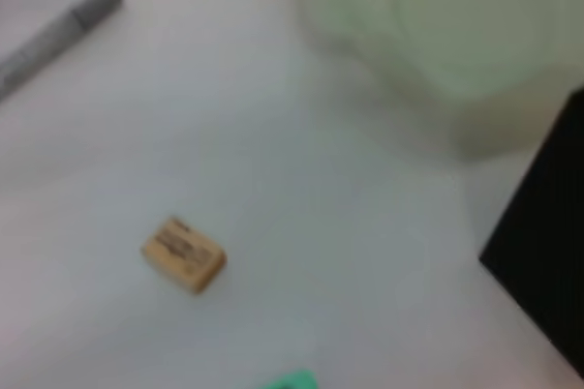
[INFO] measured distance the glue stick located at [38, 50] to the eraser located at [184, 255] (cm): 15.1
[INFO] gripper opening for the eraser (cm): 3.4
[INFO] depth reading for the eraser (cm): 28.5
